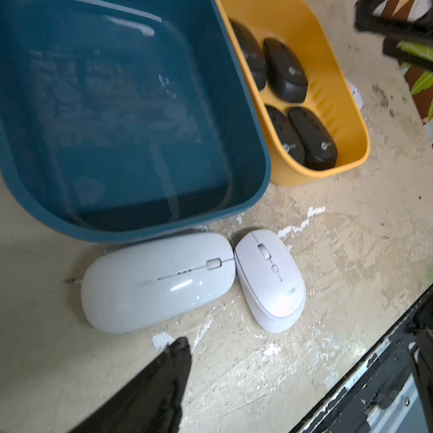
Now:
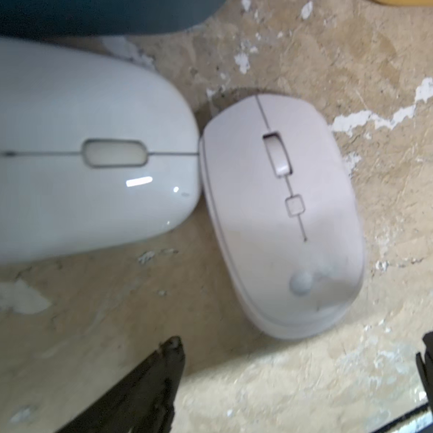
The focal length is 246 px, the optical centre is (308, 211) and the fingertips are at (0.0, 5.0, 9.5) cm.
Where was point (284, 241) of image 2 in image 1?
[274, 282]
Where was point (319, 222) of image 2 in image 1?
[284, 273]
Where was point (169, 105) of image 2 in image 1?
[223, 242]
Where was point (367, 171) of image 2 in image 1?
[295, 250]
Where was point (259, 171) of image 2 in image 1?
[259, 258]
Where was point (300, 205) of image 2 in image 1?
[277, 268]
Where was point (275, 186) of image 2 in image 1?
[266, 263]
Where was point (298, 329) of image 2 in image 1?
[285, 321]
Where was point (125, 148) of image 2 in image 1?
[216, 261]
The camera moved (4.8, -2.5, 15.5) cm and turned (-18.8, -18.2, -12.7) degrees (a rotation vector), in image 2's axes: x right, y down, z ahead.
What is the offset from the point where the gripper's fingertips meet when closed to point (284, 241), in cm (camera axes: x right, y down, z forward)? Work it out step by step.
Match in image 1: (274, 282)
Lens distortion: small
Without the rotation = (274, 282) rotated by (18.8, 18.2, 12.7) degrees = (347, 199)
Shift in x = 347 − 284 = 63 px
Pixels from centre = 347 − 308 = 39 px
Depth = (focal length × move right − pixels from centre × move ahead) / shift = (246 × 4.8 − 39 × 15.5) / 63 = (1180.8 − 604.5) / 63 = 576.3 / 63 = 9.1 cm
Right of the camera = (x − centre x) × depth / focal length = (284 − 308) × 9.1 / 246 = -0.9 cm
Down from the camera = (y − centre y) × depth / focal length = (241 − 211) × 9.1 / 246 = 1.1 cm
Offset = (right, down, depth) − fingertips = (-0.9, 1.1, 9.1) − (0.0, 5.0, 9.5) = (-0.9, -3.9, -0.4) cm
Between the fingers? no
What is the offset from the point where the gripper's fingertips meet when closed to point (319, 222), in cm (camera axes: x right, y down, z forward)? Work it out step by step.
Match in image 1: (284, 273)
Lens distortion: small
Without the rotation = (284, 273) rotated by (18.8, 18.2, 12.7) degrees = (359, 193)
Shift in x = 359 − 319 = 40 px
Pixels from centre = 359 − 308 = 51 px
Depth = (focal length × move right − pixels from centre × move ahead) / shift = (246 × 4.8 − 51 × 15.5) / 40 = (1180.8 − 790.5) / 40 = 390.3 / 40 = 9.8 cm
Right of the camera = (x − centre x) × depth / focal length = (319 − 308) × 9.8 / 246 = 0.4 cm
Down from the camera = (y − centre y) × depth / focal length = (222 − 211) × 9.8 / 246 = 0.4 cm
Offset = (right, down, depth) − fingertips = (0.4, 0.4, 9.8) − (0.0, 5.0, 9.5) = (0.4, -4.6, 0.3) cm
Between the fingers? no
